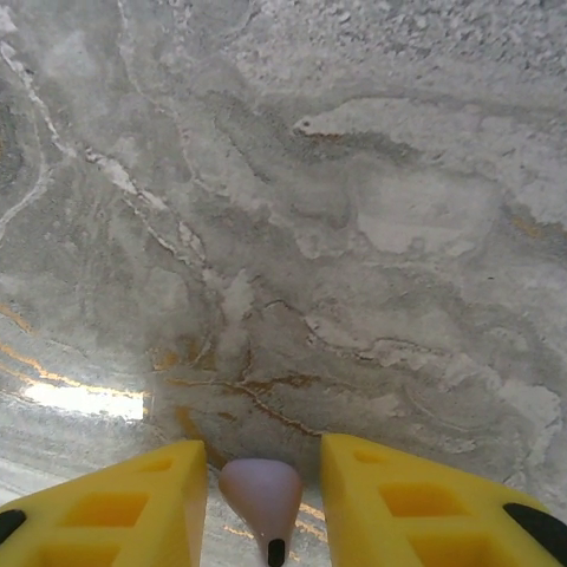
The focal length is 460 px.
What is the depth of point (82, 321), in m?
0.092
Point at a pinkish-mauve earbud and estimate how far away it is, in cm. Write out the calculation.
Pixel: (262, 489)
Edges: (244, 520), (302, 483)
Apparent span = √((302 − 244)² + (520 − 483)²) = 69 px
Actual span ≈ 1.3 cm
Distance = focal length × actual span ÷ apparent span = 460 × 1.3 ÷ 69 = 8.7 cm
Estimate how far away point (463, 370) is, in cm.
8.7
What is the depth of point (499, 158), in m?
0.079
